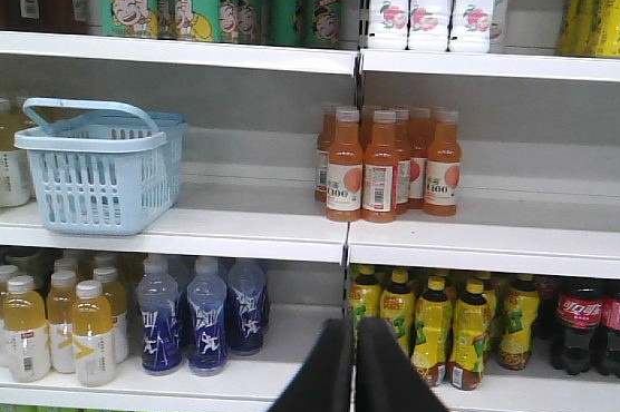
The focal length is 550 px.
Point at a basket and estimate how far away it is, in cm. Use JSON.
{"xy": [105, 165], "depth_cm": 81.6}
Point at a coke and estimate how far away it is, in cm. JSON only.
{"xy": [581, 296], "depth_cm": 105.0}
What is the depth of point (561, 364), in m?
1.093
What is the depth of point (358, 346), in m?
0.102
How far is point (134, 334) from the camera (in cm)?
110.2
